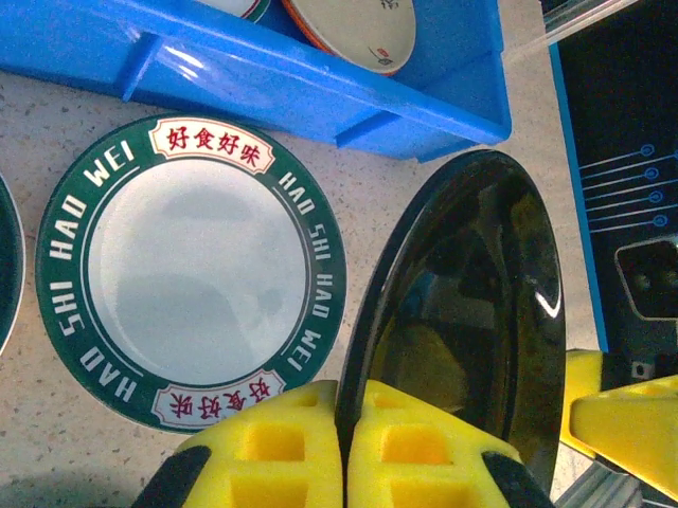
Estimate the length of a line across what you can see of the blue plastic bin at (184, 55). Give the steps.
Physical span: about 29.7 cm
Edge pixels: (52, 80), (503, 80)
Span in the image = 503 - 52 = 451 px
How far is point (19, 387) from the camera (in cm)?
18.3
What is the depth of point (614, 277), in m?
0.661
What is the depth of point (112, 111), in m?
0.224
